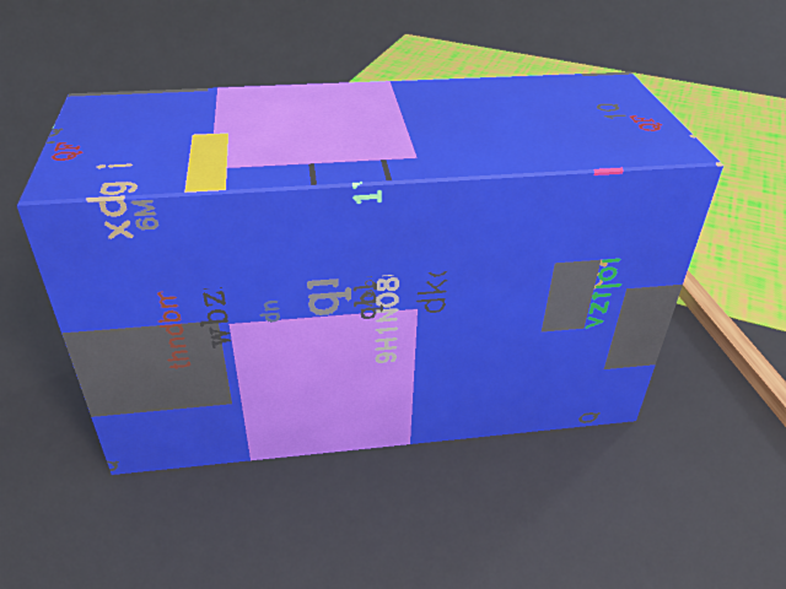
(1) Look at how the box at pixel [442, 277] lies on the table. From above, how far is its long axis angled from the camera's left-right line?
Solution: approx. 8°
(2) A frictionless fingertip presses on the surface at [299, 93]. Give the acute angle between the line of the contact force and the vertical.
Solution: approx. 0°
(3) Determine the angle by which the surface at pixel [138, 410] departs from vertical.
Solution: approx. 0°
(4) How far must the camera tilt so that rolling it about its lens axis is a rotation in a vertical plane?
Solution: approx. 39°
